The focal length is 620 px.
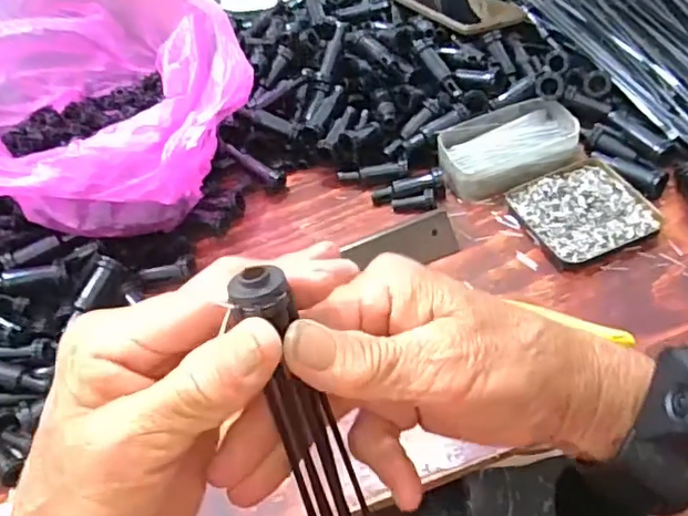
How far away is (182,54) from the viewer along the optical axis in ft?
1.81

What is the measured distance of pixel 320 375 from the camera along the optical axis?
20.7 centimetres

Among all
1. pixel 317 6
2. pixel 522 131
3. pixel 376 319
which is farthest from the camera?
pixel 317 6

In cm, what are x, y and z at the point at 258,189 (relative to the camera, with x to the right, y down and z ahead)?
(-7.9, -6.4, 58.1)

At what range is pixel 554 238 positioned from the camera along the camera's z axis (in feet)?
1.60

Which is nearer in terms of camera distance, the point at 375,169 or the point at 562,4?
the point at 375,169

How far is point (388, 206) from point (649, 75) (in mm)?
263

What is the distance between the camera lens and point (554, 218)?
1.651 ft

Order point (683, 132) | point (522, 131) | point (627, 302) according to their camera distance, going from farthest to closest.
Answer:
point (522, 131), point (683, 132), point (627, 302)

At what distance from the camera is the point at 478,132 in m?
0.56

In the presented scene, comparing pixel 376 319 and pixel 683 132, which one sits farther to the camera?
pixel 683 132

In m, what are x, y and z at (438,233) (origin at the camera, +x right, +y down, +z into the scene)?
(0.077, -0.021, 0.502)

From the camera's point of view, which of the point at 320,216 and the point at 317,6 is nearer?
the point at 320,216

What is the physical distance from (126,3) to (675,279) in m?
0.54

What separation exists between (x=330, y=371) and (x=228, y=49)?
410 mm

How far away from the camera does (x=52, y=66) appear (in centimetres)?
61.9

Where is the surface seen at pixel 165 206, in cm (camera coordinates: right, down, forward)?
(-14.6, -4.3, 51.8)

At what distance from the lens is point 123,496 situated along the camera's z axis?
0.633ft

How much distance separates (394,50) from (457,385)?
1.462ft

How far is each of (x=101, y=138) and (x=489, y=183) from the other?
31.4 cm

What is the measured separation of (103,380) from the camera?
0.21m

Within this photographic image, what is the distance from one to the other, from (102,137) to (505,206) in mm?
331

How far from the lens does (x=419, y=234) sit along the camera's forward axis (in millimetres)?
500
